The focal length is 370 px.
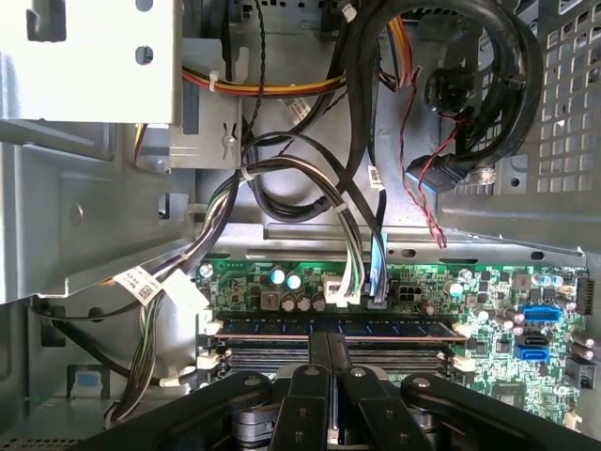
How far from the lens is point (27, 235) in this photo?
3.21 inches

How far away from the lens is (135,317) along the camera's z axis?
0.760 ft

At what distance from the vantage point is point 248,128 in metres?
0.170

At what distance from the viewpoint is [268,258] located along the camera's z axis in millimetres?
225

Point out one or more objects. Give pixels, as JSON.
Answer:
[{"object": "ram", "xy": [329, 327]}]

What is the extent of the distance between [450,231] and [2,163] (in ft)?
0.739

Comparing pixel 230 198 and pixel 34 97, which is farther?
pixel 230 198

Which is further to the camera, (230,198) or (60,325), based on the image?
(60,325)

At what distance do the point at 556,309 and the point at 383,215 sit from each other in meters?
0.122

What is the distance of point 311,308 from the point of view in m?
0.218

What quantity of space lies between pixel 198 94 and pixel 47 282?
0.114 metres

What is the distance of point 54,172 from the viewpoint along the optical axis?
0.296 ft

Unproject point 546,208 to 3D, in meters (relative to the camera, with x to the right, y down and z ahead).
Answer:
(0.089, -0.008, 0.133)

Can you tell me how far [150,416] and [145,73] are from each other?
0.075 meters

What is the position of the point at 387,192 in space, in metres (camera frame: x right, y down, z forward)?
(0.054, -0.024, 0.234)

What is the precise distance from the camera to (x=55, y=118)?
0.073 metres

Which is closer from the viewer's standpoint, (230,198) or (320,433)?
(320,433)

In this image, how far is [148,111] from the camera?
0.237 ft
